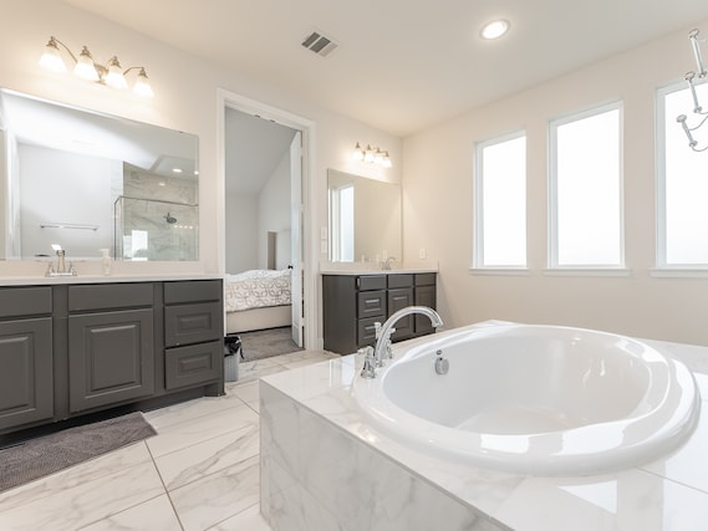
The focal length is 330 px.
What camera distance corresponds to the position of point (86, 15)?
1965 mm

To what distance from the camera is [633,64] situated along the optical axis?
2.53m

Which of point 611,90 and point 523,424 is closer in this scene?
point 523,424

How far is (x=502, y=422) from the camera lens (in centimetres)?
159

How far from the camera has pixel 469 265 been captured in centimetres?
348

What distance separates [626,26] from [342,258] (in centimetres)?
275

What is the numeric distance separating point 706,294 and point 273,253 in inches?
221

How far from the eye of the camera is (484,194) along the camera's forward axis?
347cm

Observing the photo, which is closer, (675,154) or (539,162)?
(675,154)

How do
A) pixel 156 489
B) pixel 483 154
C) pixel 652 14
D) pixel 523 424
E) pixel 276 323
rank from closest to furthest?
1. pixel 156 489
2. pixel 523 424
3. pixel 652 14
4. pixel 483 154
5. pixel 276 323

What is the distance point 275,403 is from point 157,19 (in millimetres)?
2499

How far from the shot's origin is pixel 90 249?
2006 millimetres

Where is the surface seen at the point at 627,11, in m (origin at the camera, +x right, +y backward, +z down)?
(1.73, -2.15, -1.61)

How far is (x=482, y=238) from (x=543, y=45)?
5.52ft

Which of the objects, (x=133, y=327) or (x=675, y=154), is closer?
(x=133, y=327)

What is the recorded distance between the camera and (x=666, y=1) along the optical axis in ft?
6.83

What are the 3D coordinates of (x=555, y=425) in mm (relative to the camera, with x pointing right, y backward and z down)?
(917, -1532, 734)

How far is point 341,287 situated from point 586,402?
1.96 meters

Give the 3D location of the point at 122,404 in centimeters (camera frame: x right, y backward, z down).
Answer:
(-131, -178, 79)

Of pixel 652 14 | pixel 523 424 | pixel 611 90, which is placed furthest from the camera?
pixel 611 90

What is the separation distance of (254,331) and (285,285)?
700 millimetres

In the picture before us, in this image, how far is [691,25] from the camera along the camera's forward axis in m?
2.28

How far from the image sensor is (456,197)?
358cm
